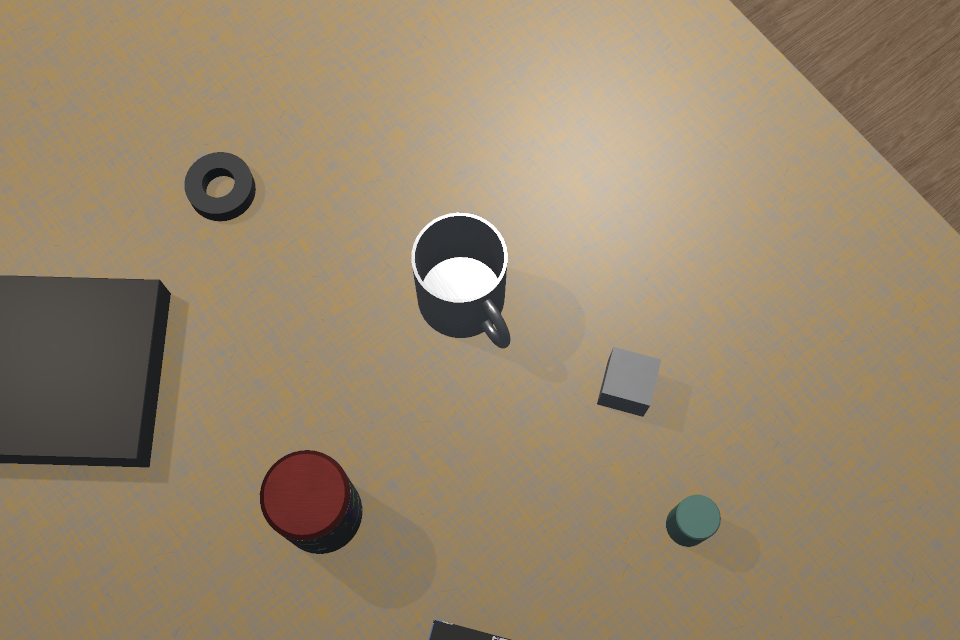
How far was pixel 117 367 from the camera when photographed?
3.281 ft

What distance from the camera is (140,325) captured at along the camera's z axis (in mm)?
1012

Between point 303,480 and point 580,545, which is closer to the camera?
point 303,480

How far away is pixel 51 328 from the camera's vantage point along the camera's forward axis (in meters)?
1.011

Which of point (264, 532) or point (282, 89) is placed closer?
point (264, 532)

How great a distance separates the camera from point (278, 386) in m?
1.036

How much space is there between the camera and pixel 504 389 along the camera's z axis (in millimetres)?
1036

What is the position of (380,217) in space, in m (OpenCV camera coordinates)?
(-0.099, -0.102, 1.090)

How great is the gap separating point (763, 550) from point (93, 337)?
2.099 feet

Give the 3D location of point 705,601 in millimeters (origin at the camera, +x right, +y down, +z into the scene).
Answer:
(200, 250, 976)

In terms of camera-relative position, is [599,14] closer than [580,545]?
No

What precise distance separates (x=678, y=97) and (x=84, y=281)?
61.5cm

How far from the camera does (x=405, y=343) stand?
1050 millimetres

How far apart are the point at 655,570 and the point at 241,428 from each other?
0.401 meters

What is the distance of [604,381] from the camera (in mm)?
997

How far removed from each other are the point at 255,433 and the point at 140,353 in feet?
0.418

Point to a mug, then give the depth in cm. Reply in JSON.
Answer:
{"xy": [462, 272], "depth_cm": 106.8}

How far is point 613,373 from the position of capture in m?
0.995
